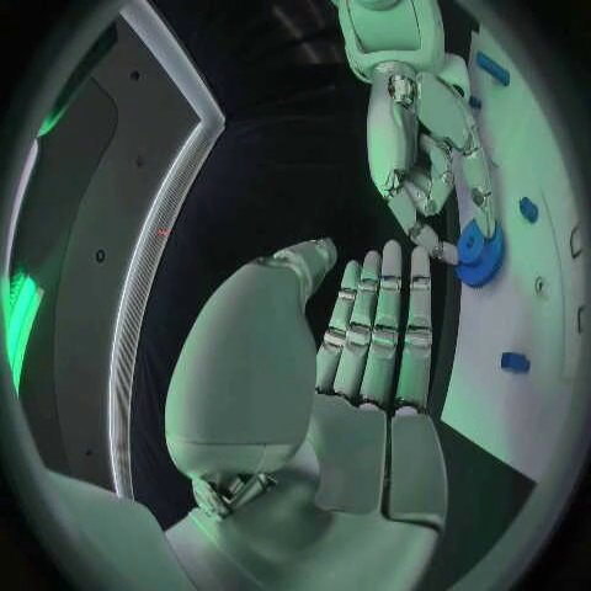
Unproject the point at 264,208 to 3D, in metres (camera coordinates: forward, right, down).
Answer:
(0.723, -0.162, -0.322)

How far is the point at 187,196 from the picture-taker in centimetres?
103.1

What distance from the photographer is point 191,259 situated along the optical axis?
82.9cm

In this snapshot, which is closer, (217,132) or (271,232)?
(271,232)

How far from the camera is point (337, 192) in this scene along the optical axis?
0.611m

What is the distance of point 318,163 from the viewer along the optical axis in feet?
2.233

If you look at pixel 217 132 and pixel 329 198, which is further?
pixel 217 132

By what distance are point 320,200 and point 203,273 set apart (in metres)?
0.631

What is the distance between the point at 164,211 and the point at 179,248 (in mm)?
327

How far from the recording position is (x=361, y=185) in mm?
584

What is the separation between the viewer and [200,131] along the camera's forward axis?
994mm

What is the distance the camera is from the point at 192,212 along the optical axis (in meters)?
0.939

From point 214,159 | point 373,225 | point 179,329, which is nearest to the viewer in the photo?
point 373,225

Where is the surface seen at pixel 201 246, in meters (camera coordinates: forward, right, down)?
(0.820, -0.545, -0.217)

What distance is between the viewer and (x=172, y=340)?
764 millimetres

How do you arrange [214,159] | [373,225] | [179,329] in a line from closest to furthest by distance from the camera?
[373,225], [179,329], [214,159]

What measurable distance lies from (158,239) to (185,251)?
1.136 feet

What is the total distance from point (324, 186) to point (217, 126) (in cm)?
128.7

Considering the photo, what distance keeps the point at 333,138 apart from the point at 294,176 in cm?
26.6

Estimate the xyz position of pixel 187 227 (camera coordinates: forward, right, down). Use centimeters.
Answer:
(91.8, -73.3, -36.0)

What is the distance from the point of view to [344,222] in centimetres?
58.8

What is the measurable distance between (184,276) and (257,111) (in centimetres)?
117.3

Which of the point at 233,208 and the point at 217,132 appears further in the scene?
the point at 217,132
